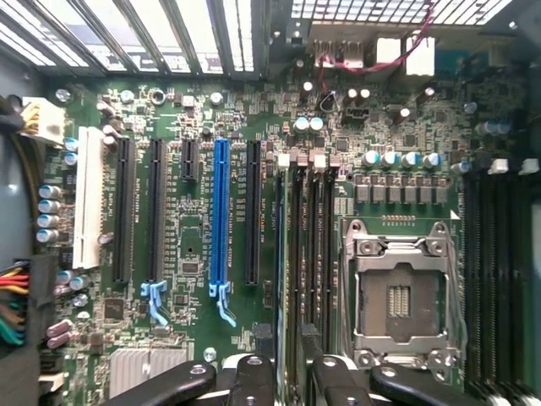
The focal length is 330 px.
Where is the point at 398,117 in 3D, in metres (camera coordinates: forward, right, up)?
(0.215, 0.084, 0.058)

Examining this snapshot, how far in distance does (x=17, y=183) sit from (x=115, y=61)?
9.6 cm

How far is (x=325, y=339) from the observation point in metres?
0.211

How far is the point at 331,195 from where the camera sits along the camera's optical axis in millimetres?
215

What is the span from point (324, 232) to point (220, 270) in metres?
0.070

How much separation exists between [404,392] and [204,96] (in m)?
0.196

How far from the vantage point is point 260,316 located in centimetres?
21.4

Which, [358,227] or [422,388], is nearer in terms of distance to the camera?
[422,388]

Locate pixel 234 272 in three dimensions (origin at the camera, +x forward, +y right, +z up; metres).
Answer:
(0.214, -0.023, -0.042)

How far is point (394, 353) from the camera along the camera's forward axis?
0.211 meters

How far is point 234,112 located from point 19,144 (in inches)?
5.14

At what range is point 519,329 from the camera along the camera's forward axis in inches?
8.46

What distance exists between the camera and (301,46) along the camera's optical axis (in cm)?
20.0

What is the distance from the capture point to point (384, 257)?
21.0cm

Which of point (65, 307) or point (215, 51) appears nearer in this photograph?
point (215, 51)

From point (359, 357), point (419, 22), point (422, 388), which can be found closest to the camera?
point (422, 388)

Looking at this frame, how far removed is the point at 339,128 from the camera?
0.727 ft
